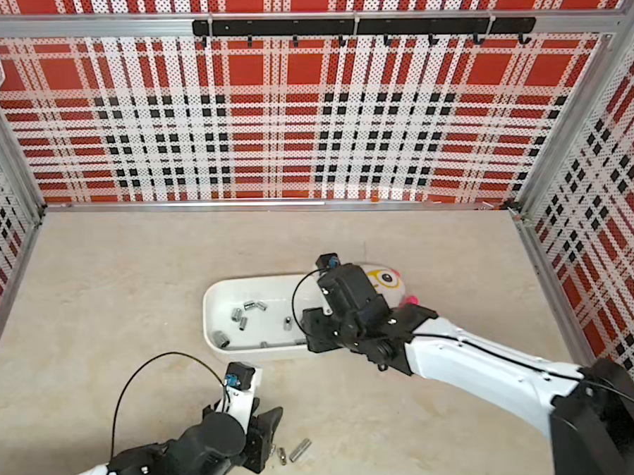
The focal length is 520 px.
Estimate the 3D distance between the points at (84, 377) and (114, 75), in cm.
58.6
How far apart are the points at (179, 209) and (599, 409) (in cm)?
99.2
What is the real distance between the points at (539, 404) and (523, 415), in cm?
3.6
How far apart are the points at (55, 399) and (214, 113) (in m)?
0.649
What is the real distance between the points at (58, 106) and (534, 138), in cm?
102.8
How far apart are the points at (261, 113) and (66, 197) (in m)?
0.532
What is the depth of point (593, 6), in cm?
90.8
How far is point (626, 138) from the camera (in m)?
0.941
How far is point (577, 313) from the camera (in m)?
1.089
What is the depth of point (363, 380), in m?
0.958
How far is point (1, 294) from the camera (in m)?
1.133
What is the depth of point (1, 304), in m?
1.120
